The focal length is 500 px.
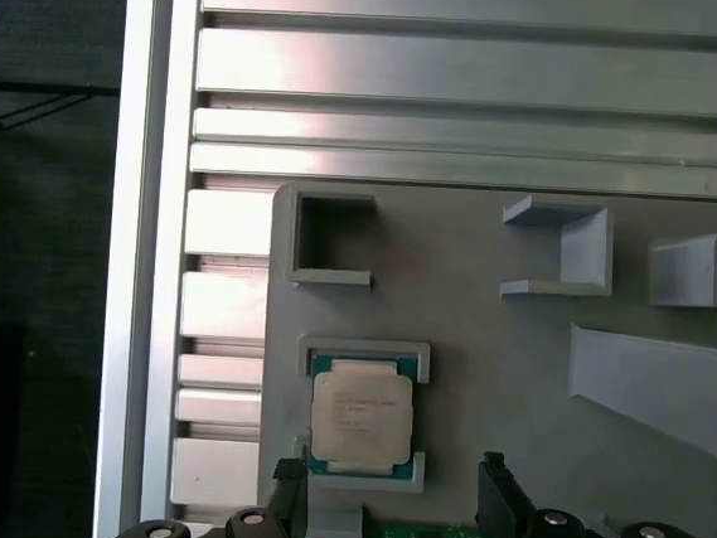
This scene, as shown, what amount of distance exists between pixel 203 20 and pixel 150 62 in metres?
0.03

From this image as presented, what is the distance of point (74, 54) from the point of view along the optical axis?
115.2cm

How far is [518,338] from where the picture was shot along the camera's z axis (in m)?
0.23

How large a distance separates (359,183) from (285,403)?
0.11m

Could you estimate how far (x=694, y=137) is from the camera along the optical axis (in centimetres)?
23.7

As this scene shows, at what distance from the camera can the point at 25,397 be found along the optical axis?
109.4cm

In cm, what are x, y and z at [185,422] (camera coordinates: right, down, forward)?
(-8.3, 7.4, 23.8)

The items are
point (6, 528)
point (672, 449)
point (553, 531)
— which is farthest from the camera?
point (6, 528)

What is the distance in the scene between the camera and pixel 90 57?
3.775 feet

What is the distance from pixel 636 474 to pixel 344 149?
203mm

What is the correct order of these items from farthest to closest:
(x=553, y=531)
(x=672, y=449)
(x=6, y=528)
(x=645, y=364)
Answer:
1. (x=6, y=528)
2. (x=672, y=449)
3. (x=645, y=364)
4. (x=553, y=531)

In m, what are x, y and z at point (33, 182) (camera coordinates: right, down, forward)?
(-0.736, -0.197, 1.131)

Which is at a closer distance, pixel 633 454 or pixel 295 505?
pixel 295 505

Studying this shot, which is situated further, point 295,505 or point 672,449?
point 672,449

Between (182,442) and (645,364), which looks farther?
(182,442)

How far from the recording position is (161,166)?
24.3 cm

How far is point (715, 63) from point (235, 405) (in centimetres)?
28.2

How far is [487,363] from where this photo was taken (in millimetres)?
227

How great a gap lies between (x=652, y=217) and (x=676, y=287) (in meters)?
0.04

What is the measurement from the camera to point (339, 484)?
0.705 feet

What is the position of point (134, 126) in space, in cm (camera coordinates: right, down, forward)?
(-10.9, -6.9, 24.3)

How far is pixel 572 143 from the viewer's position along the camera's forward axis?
0.784 ft

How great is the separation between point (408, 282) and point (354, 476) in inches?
3.49
